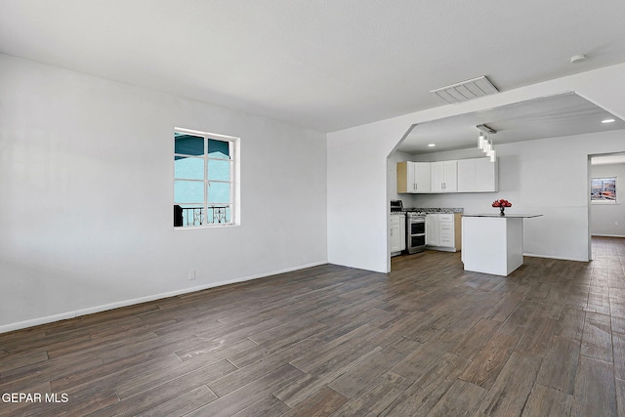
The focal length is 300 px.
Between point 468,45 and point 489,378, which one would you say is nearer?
point 489,378

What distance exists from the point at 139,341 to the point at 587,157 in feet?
26.3

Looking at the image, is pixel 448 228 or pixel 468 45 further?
pixel 448 228

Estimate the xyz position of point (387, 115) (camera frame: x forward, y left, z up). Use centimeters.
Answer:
(477, -120, 149)

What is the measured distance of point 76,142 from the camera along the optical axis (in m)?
3.15

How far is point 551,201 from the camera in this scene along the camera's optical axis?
20.6 ft

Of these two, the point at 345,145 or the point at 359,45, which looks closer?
the point at 359,45

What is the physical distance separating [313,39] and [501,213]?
462cm

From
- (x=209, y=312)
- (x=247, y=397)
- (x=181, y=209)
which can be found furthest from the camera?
(x=181, y=209)

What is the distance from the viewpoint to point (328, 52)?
2781 millimetres

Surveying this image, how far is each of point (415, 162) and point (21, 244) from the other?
7.69 m

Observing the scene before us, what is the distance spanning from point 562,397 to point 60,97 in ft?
16.0

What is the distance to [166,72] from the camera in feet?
10.5

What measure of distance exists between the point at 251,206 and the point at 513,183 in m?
5.94

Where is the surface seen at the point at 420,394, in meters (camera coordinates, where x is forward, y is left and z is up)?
(1.82, -0.66, -1.13)

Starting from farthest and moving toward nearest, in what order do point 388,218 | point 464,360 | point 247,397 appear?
point 388,218 > point 464,360 > point 247,397

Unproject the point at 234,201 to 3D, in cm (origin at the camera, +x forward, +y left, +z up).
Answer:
(459, 120, 11)

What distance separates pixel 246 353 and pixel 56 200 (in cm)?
253

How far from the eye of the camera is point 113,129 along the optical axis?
3371 mm

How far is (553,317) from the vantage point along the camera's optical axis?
9.85 feet

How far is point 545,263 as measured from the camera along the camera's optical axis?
5.76 metres

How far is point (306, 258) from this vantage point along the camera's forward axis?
5492 mm

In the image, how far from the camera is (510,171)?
679 centimetres
